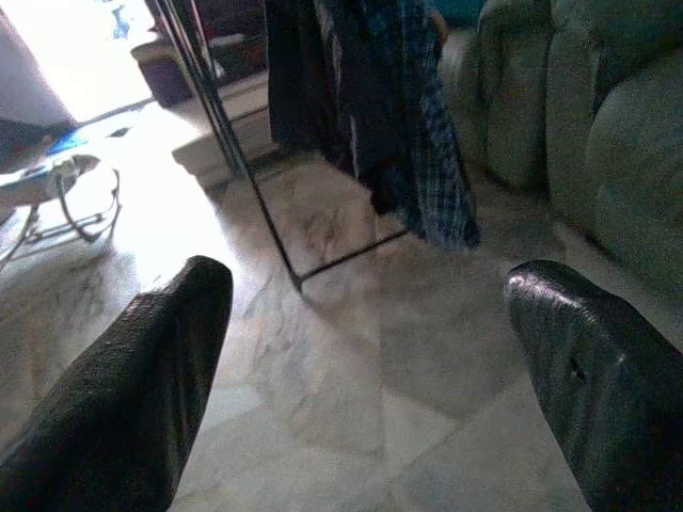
Find the depth of the spot at (550,234). Answer: 101.5 cm
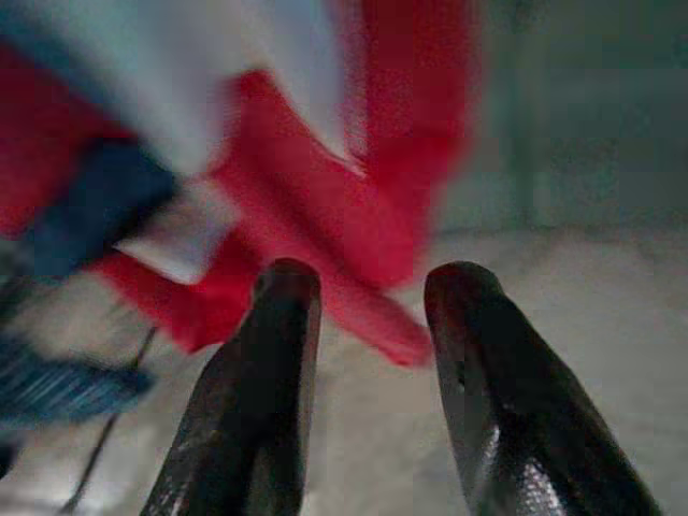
Find the depth of the spot at (513,243). Answer: 78.2 cm
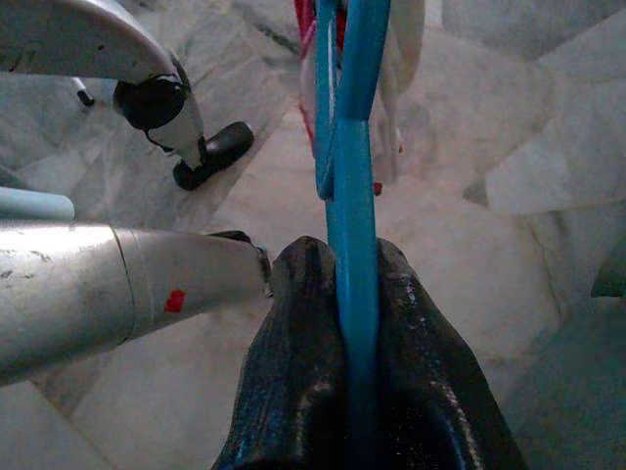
Find the depth of the spot at (445,214). Answer: 71.4 cm
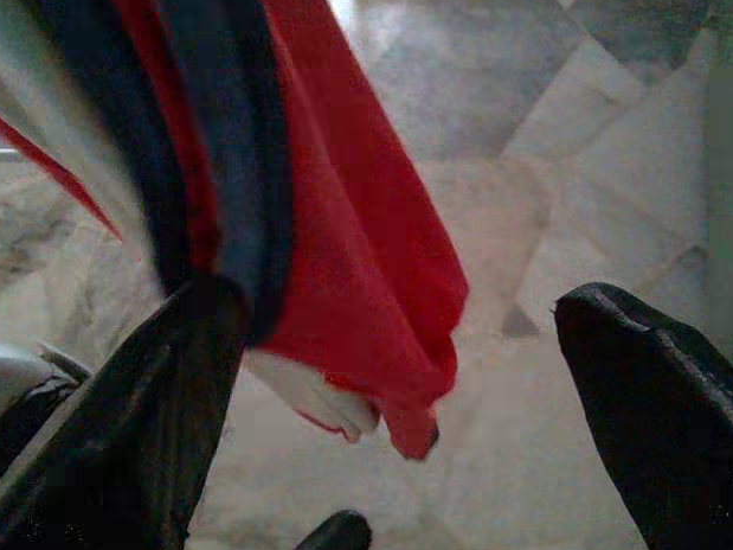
Find the depth of the spot at (542,106). Answer: 78.5 cm
